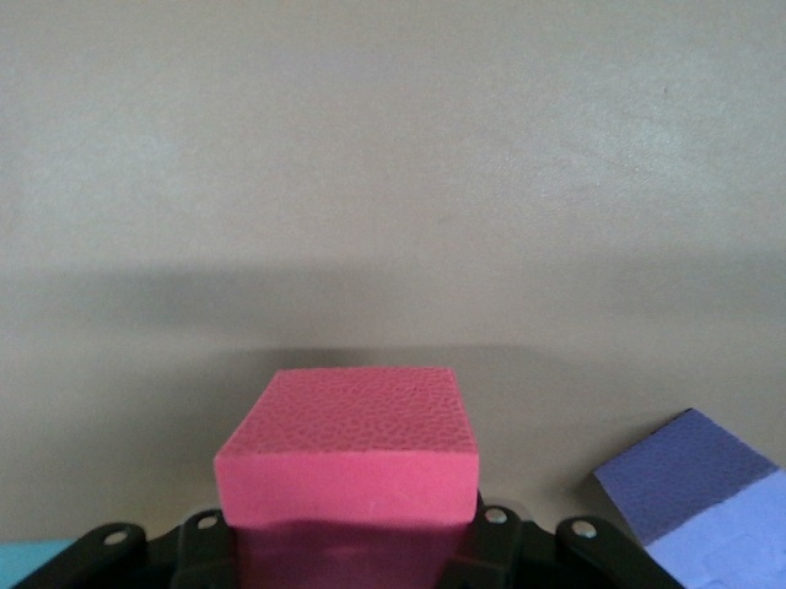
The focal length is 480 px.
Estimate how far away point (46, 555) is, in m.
0.258
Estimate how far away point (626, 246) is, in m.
0.221
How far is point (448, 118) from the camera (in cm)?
21.6
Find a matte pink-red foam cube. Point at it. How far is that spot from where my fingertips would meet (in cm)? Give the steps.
Where the fingertips would meet: pixel (364, 469), depth ≈ 16.4 cm
Matte pink-red foam cube: pixel (370, 447), depth ≈ 10.9 cm
Ahead = object depth - fingertip depth = 10.9 - 16.4 = -5.5 cm
Right of the fingertips ≈ 0.5 cm
Down from the fingertips ≈ -2.5 cm
Straight-line distance = sqrt(ahead^2 + right^2 + down^2) = sqrt((-5.5)^2 + 0.5^2 + (-2.5)^2) = 6.1 cm
